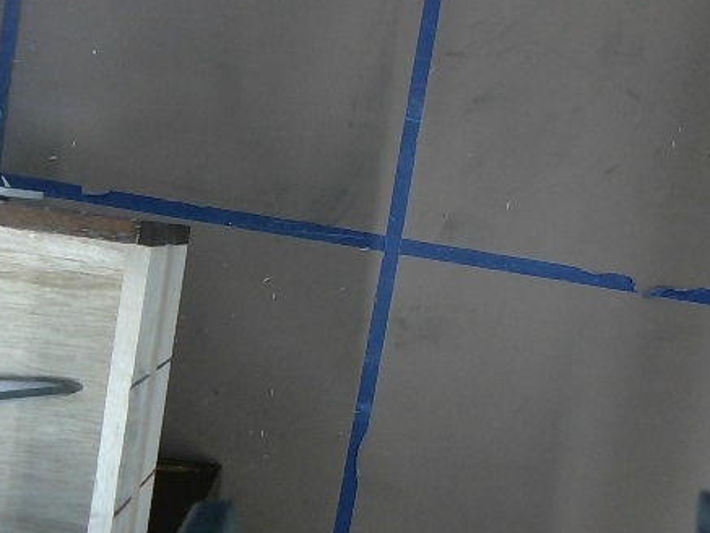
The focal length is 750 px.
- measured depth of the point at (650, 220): 45.0 centimeters.
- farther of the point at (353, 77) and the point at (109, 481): The point at (353, 77).
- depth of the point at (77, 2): 44.2 centimeters.
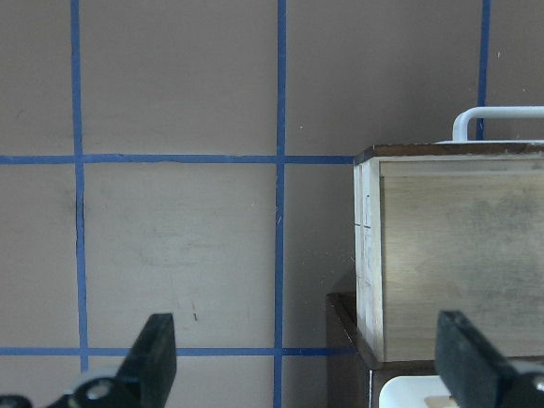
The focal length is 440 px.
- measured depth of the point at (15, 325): 52.5 centimeters.
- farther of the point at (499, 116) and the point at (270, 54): The point at (270, 54).
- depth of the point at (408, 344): 40.0 centimeters.
